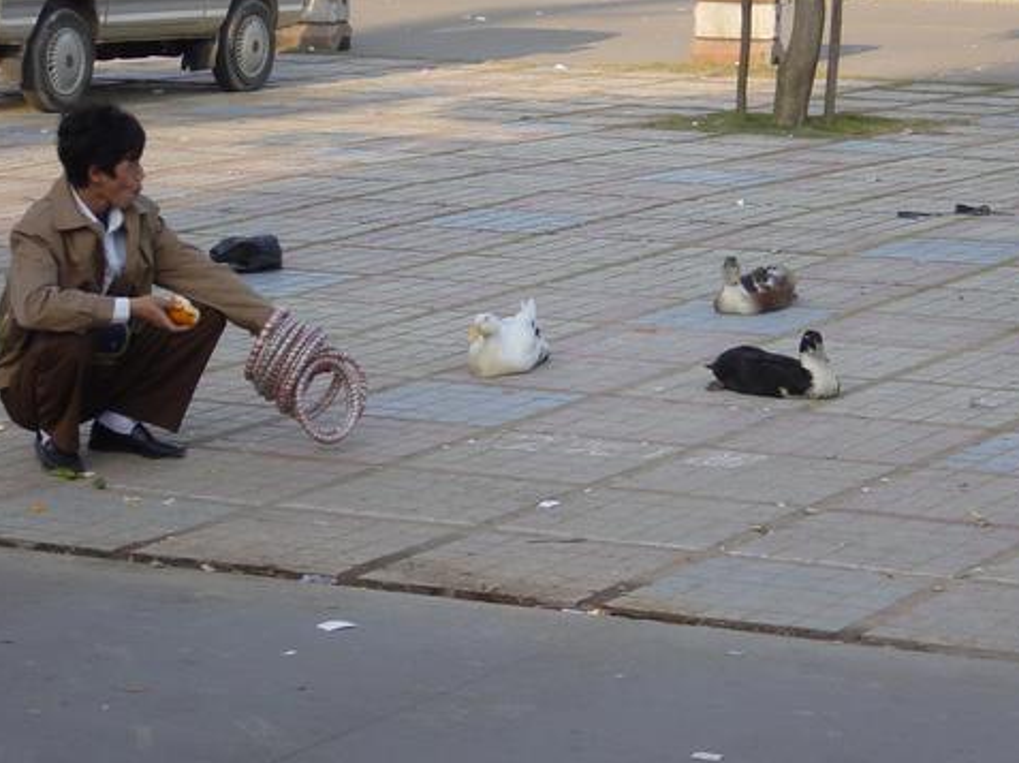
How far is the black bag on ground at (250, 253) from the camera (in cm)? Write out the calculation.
Opposite edges: (209, 256), (283, 252)
Physical size ≈ 29.9 cm
Size in pixels = √((283 - 209)² + (256 - 252)²) = 74 px
Focal length ≈ 2710 px
Depth = focal length × physical size / size in pixels = 2710 × 29.9 / 74 = 1095.0 cm
